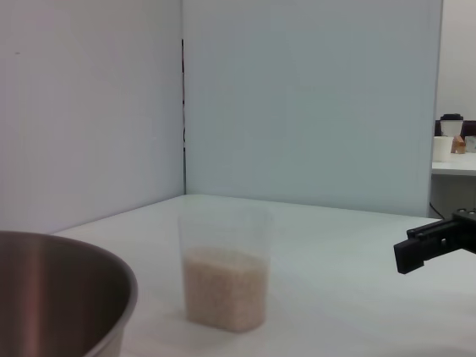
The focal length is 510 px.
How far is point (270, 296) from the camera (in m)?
0.428
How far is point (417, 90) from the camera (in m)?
0.708
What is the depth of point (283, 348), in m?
0.342
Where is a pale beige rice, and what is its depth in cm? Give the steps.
Position in the image: (227, 286)
Opposite edges: (184, 287), (266, 292)
Apparent size = √((266 − 184)² + (292 − 287)²) = 82 px
Actual size ≈ 5.9 cm
Depth = focal length × actual size ÷ apparent size = 510 × 5.9 ÷ 82 = 36.7 cm
